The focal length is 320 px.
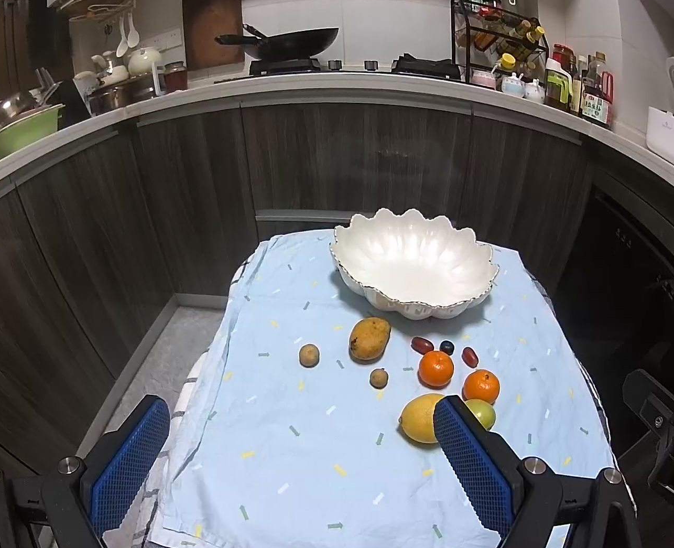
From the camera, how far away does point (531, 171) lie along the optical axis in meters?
0.754

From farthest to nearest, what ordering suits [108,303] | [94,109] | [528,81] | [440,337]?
[94,109] → [528,81] → [108,303] → [440,337]

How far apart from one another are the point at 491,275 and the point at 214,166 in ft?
2.505

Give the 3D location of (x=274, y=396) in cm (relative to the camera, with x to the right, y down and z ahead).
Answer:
(-7.4, 14.6, 36.2)

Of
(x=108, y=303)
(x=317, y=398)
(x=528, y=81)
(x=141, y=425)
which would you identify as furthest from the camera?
(x=528, y=81)

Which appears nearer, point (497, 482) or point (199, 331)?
point (497, 482)

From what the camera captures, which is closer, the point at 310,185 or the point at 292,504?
the point at 292,504

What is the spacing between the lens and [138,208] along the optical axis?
34.57 inches

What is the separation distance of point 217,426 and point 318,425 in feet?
0.384

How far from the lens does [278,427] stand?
12.89 inches

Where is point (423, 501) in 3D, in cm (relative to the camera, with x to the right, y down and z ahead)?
(9.5, 22.2, 25.6)

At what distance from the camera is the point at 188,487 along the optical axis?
25.2cm

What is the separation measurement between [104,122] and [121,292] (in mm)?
517

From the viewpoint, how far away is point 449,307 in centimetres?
41.7

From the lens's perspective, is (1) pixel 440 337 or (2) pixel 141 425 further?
(1) pixel 440 337

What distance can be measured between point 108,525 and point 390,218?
0.635m

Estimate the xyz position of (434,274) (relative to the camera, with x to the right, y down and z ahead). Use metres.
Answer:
(0.181, -0.001, 0.579)

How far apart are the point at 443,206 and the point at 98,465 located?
91.4 centimetres

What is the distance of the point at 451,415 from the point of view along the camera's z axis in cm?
9.4

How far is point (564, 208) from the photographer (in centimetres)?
79.3

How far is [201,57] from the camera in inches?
42.17

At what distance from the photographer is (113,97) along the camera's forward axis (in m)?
1.009

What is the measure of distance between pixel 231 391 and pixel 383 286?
0.301 metres
